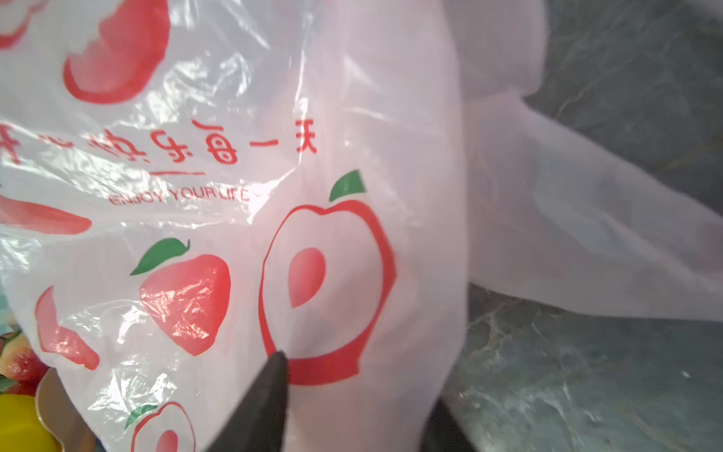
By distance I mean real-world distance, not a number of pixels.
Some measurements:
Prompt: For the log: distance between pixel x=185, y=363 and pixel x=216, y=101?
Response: 5.1 inches.

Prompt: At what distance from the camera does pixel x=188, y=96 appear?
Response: 3.1 inches.

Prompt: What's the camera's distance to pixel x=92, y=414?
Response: 6.3 inches.

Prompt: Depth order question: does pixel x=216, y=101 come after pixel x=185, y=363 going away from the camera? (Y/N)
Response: N.

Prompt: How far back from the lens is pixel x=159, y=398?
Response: 5.9 inches.

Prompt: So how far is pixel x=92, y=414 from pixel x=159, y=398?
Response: 2.1 inches.

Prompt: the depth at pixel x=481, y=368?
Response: 5.0 inches.

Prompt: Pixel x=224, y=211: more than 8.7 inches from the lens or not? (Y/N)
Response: N.

